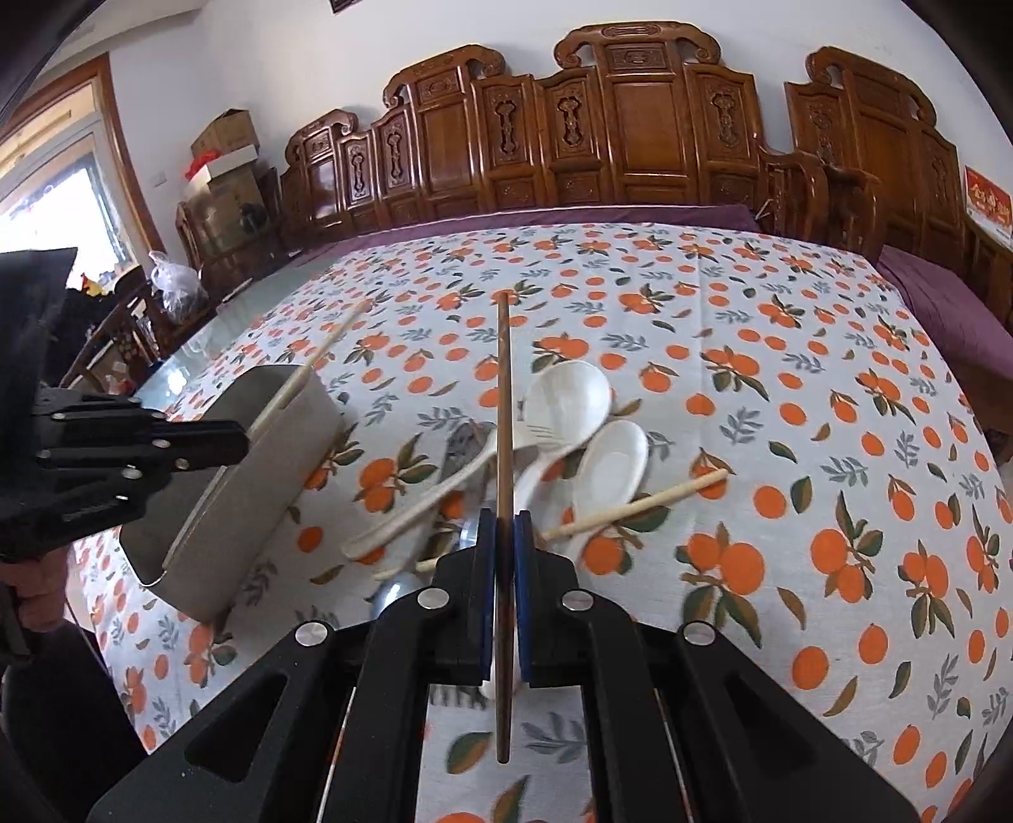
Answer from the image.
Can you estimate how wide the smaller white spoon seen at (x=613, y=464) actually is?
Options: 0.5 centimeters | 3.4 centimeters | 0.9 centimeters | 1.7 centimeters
3.4 centimeters
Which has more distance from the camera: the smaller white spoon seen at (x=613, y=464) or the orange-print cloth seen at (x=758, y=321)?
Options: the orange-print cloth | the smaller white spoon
the orange-print cloth
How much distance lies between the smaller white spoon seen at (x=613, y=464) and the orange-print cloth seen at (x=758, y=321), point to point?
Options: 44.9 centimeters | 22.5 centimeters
22.5 centimeters
